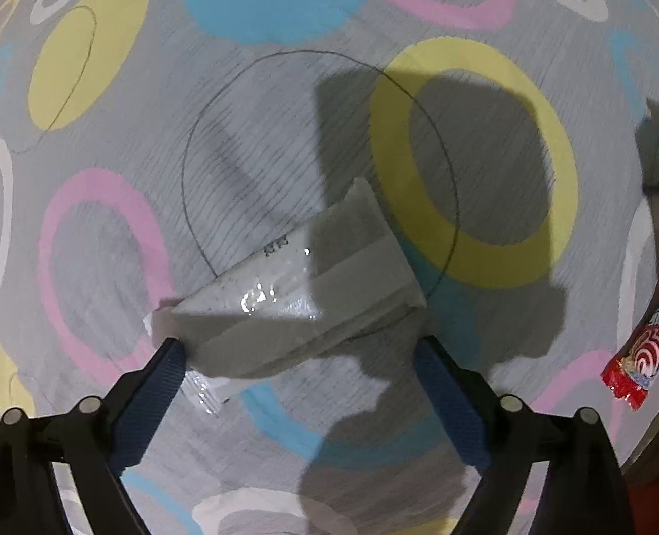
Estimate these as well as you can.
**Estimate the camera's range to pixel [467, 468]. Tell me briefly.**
The distance between the lens and pixel [467, 468] is 0.119 m.

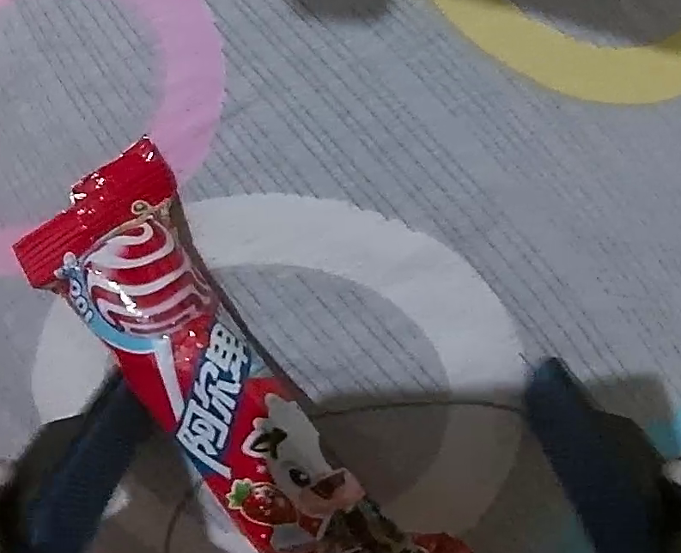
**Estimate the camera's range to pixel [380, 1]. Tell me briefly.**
The distance between the lens and pixel [380, 1] is 0.114 m.

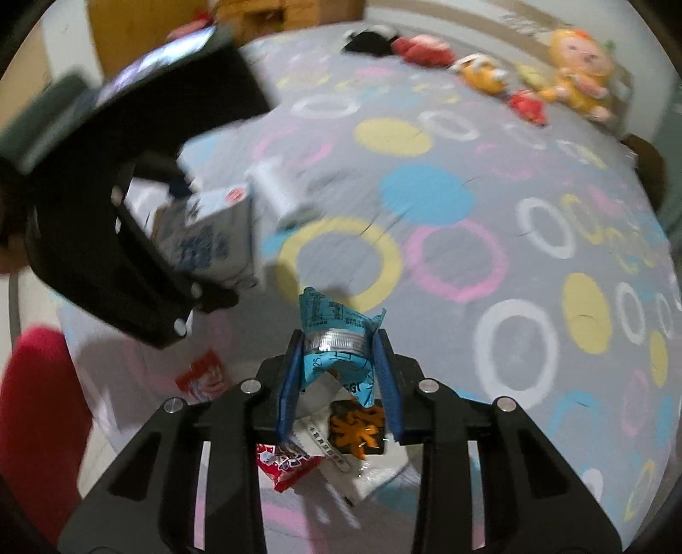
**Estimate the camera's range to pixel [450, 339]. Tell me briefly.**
The distance between the lens and pixel [450, 339] is 0.195 m.

